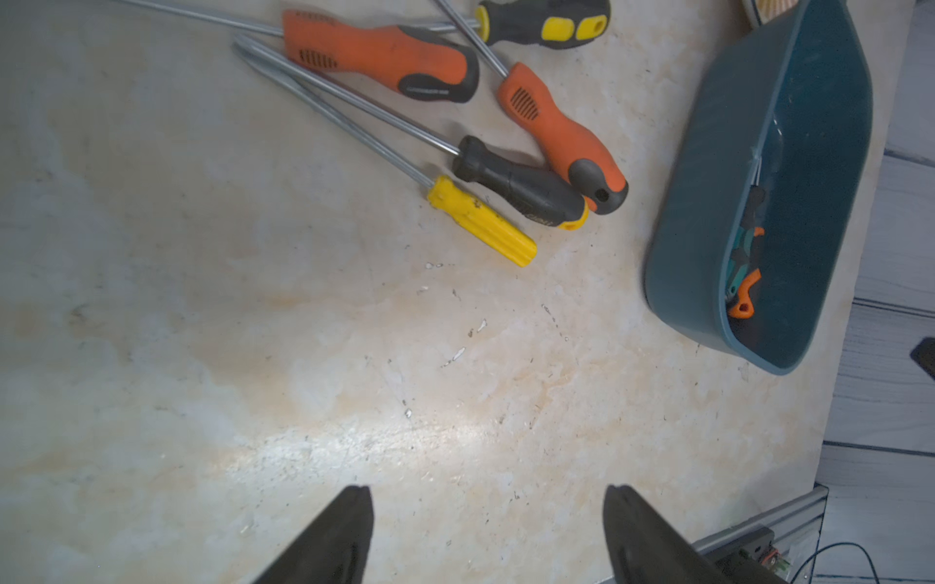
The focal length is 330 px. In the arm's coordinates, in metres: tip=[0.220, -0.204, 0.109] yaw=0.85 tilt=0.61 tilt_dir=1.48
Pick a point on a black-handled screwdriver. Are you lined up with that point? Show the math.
Black-handled screwdriver: at (533, 189)
Spot straight below the gripper: (390, 384)
Gap right in the picture ≈ 0.076 m
Gap up in the picture ≈ 0.100 m
Picture right, in the arm's axes = (cos(yaw), sin(yaw)) = (cos(0.85), sin(0.85)) = (0.660, 0.751)
Picture up, in the arm's axes = (-sin(yaw), cos(yaw)) = (-0.751, 0.660)
Move = gap right * picture right + gap up * picture up = 0.076 * (0.660, 0.751) + 0.100 * (-0.751, 0.660) = (-0.025, 0.123) m
Goal = tip + move = (0.220, -0.204) + (-0.025, 0.123) = (0.195, -0.081) m
Length of the move = sqrt((-0.025)^2 + 0.123^2) = 0.126 m
Lined up (within 0.02 m)? 0.126 >= 0.02, so no
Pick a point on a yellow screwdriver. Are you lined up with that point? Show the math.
Yellow screwdriver: at (469, 211)
Spot straight below the gripper: (390, 384)
Gap right in the picture ≈ 0.040 m
Gap up in the picture ≈ 0.087 m
Picture right, in the arm's axes = (cos(yaw), sin(yaw)) = (cos(0.85), sin(0.85)) = (0.660, 0.751)
Picture up, in the arm's axes = (-sin(yaw), cos(yaw)) = (-0.751, 0.660)
Move = gap right * picture right + gap up * picture up = 0.040 * (0.660, 0.751) + 0.087 * (-0.751, 0.660) = (-0.039, 0.087) m
Goal = tip + move = (0.220, -0.204) + (-0.039, 0.087) = (0.181, -0.117) m
Length of the move = sqrt((-0.039)^2 + 0.087^2) = 0.095 m
Lined up (within 0.02 m)? 0.095 >= 0.02, so no
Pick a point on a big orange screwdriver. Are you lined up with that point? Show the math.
Big orange screwdriver: at (579, 156)
Spot straight below the gripper: (390, 384)
Gap right in the picture ≈ 0.105 m
Gap up in the picture ≈ 0.119 m
Picture right, in the arm's axes = (cos(yaw), sin(yaw)) = (cos(0.85), sin(0.85)) = (0.660, 0.751)
Picture up, in the arm's axes = (-sin(yaw), cos(yaw)) = (-0.751, 0.660)
Move = gap right * picture right + gap up * picture up = 0.105 * (0.660, 0.751) + 0.119 * (-0.751, 0.660) = (-0.020, 0.157) m
Goal = tip + move = (0.220, -0.204) + (-0.020, 0.157) = (0.200, -0.047) m
Length of the move = sqrt((-0.020)^2 + 0.157^2) = 0.158 m
Lined up (within 0.02 m)? 0.158 >= 0.02, so no
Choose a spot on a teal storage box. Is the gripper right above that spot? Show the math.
Teal storage box: at (745, 122)
Spot straight below the gripper: (390, 384)
Gap right in the picture ≈ 0.224 m
Gap up in the picture ≈ 0.149 m
Picture right, in the arm's axes = (cos(yaw), sin(yaw)) = (cos(0.85), sin(0.85)) = (0.660, 0.751)
Picture up, in the arm's axes = (-sin(yaw), cos(yaw)) = (-0.751, 0.660)
Move = gap right * picture right + gap up * picture up = 0.224 * (0.660, 0.751) + 0.149 * (-0.751, 0.660) = (0.036, 0.267) m
Goal = tip + move = (0.220, -0.204) + (0.036, 0.267) = (0.256, 0.063) m
Length of the move = sqrt(0.036^2 + 0.267^2) = 0.269 m
Lined up (within 0.02 m)? 0.269 >= 0.02, so no
